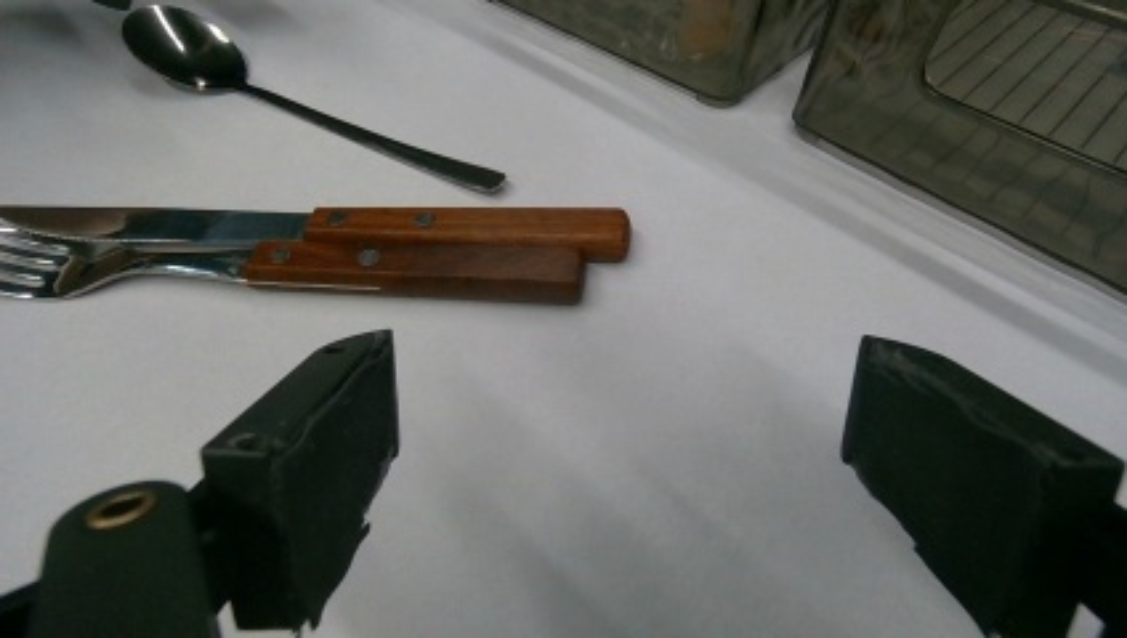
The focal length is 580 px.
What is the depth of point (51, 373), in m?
0.154
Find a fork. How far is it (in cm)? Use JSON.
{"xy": [51, 267], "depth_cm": 17.3}
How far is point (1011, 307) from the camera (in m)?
0.161
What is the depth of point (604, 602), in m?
0.117
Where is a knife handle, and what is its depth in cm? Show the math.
Position in the image: (586, 229)
Endpoints: (307, 235), (628, 235)
Apparent size = 628 − 307 = 321 px
Actual size ≈ 9.5 cm
Depth = focal length × actual size / apparent size = 580 × 9.5 / 321 = 17.2 cm
